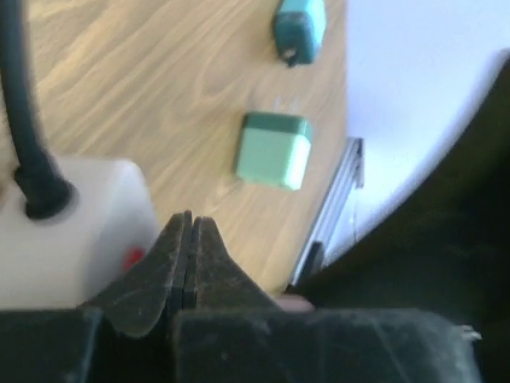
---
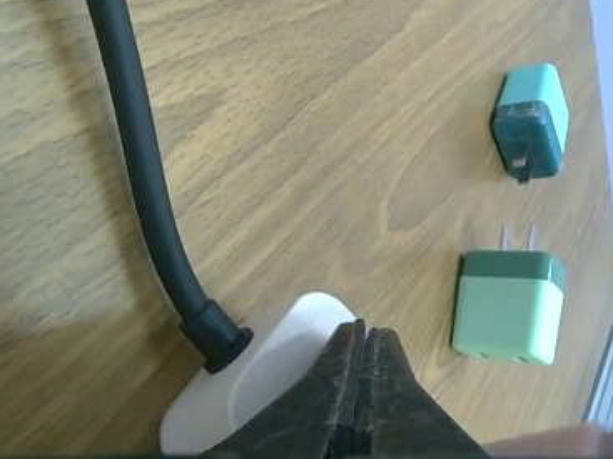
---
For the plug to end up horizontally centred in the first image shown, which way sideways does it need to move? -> right
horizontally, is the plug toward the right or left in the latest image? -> right
